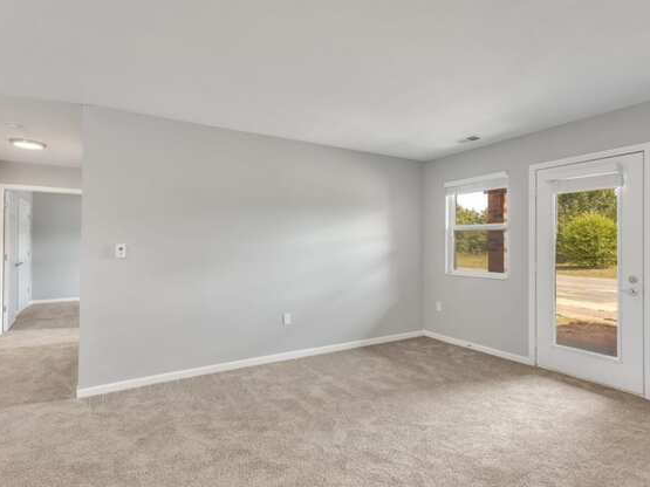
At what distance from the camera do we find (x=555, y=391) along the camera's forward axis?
3.28 m

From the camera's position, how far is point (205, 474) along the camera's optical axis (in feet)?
7.15

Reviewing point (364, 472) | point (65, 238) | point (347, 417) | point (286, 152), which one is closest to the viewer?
point (364, 472)

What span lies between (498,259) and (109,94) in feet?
13.6

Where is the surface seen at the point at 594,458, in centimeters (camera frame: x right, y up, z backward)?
(160, -128, -226)

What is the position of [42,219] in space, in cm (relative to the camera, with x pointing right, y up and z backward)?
(-588, 50, -837)

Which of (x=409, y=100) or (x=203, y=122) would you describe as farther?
(x=203, y=122)

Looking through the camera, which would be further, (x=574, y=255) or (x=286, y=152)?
(x=286, y=152)

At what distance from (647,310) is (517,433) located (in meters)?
1.60

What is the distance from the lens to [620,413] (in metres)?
2.82

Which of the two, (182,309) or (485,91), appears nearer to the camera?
(485,91)

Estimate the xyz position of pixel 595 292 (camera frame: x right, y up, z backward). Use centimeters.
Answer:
(250, -45, -350)

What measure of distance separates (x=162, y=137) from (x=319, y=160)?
169 centimetres

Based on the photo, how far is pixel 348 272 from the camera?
4.75 m

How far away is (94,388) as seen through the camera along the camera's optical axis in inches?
132

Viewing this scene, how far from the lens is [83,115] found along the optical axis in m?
3.35

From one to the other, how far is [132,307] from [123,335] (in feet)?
0.82

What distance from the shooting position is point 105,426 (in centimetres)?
277

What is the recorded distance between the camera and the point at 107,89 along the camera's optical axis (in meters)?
3.02

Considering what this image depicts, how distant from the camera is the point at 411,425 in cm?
272

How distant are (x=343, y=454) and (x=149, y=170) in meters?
2.88

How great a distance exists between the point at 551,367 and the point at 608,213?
158 centimetres

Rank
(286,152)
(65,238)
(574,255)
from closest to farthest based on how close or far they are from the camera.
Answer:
(574,255), (286,152), (65,238)
